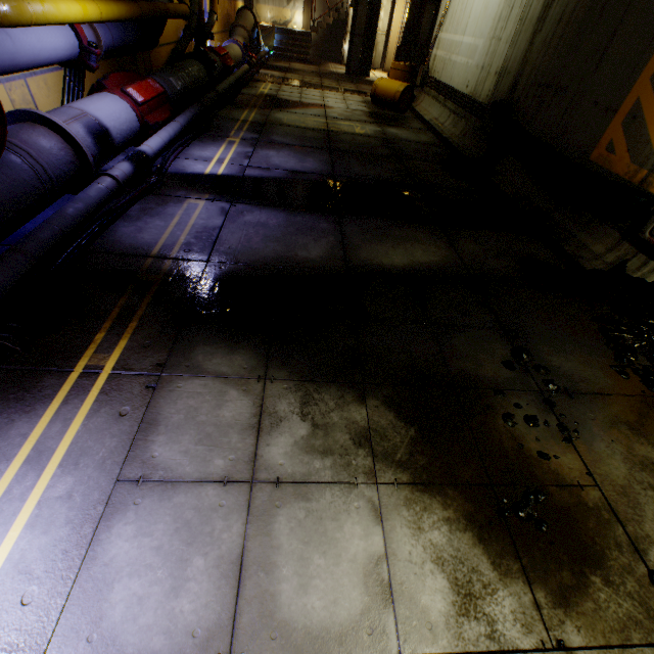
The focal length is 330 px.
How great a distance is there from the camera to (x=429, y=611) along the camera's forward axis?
62.8 inches

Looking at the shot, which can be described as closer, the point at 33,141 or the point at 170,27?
the point at 33,141

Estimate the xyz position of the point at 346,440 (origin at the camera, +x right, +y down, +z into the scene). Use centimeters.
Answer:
(13, 76, 219)

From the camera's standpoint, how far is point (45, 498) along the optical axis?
1.74 metres

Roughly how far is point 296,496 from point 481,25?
1130cm

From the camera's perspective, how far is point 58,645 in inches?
53.9

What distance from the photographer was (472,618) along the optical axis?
1.59m

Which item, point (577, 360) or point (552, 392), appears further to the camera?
point (577, 360)

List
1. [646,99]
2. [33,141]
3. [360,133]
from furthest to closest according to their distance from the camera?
[360,133], [646,99], [33,141]

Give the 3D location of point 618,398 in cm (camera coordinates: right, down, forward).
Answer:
(246, 60, 276)

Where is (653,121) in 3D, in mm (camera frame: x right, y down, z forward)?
(3992, -2518, 3998)

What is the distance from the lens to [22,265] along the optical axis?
2.70m

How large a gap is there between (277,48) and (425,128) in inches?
540

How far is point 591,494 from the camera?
2.12m

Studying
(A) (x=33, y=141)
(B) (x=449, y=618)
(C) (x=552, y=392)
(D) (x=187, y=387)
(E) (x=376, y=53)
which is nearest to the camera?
(B) (x=449, y=618)

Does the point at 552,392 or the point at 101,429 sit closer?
the point at 101,429

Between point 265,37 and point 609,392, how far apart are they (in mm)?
23980

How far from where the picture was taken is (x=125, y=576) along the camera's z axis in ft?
5.09

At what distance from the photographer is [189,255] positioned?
3.50m

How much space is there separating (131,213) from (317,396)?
3410mm

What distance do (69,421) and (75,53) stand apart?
5.36 m

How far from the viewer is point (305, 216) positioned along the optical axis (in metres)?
4.51

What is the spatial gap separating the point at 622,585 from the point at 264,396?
7.60ft
